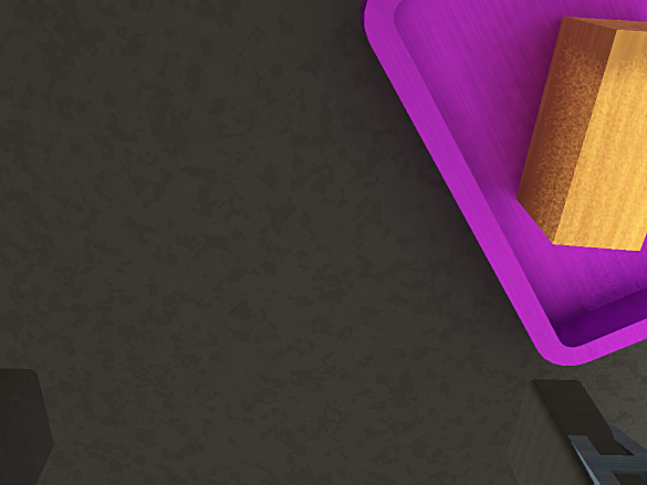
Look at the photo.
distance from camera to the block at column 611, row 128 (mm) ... 158
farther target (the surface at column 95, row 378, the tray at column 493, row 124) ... surface at column 95, row 378
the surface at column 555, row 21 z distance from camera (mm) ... 180
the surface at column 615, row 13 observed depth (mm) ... 179
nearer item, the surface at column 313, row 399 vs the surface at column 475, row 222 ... surface at column 475, row 222
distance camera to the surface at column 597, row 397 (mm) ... 245
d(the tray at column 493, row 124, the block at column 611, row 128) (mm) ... 41
